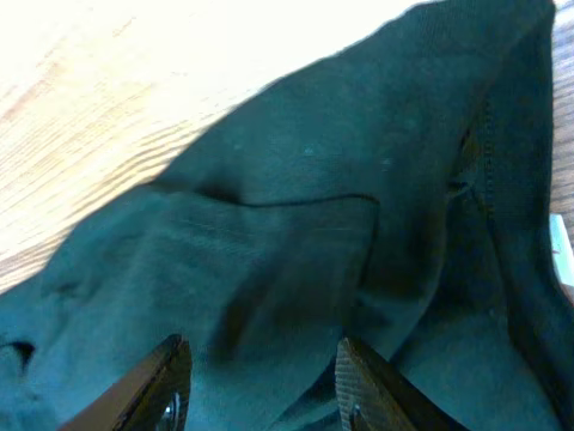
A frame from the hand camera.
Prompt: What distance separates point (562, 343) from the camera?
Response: 0.148 m.

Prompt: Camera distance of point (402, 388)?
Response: Estimated at 0.067 m.

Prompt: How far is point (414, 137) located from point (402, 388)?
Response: Around 0.102 m, point to point.

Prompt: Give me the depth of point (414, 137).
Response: I'd estimate 0.146 m.

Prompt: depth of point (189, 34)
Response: Estimated at 0.175 m.

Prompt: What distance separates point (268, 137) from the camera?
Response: 0.165 m, roughly.

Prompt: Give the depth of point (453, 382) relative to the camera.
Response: That's 0.146 m.

